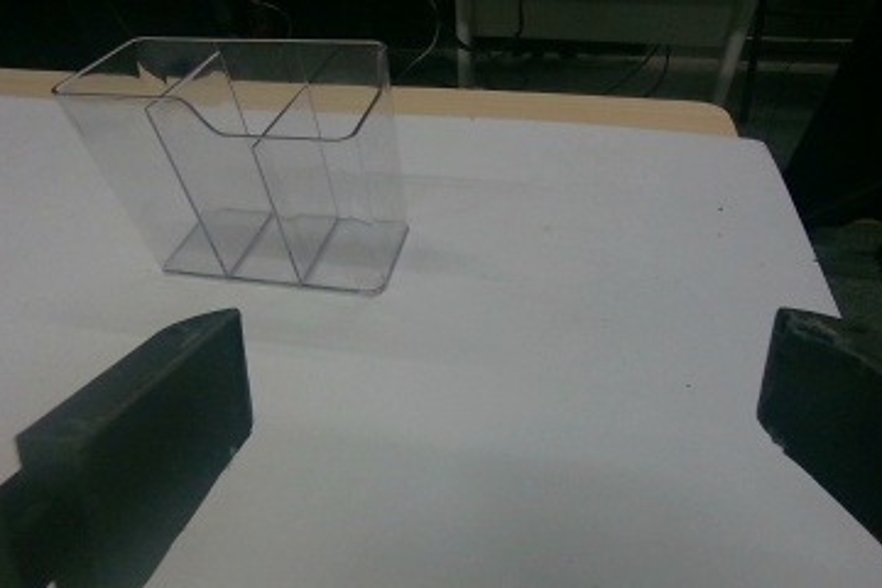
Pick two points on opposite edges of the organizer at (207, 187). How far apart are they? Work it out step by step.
Physical size ~ 11.5 cm
Edge pixels: (229, 277), (233, 40)
Apparent size = sqrt((233 - 229)**2 + (277 - 40)**2) = 237 px
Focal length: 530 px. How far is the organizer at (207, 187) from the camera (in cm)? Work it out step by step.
Distance from the camera = focal length * physical size / apparent size = 530 * 11.5 / 237 = 25.7 cm
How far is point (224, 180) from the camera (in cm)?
23.1
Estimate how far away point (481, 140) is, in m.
0.361
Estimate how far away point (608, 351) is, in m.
0.232
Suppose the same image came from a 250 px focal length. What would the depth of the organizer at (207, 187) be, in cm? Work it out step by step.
Distance from the camera = focal length * physical size / apparent size = 250 * 11.5 / 237 = 12.1 cm
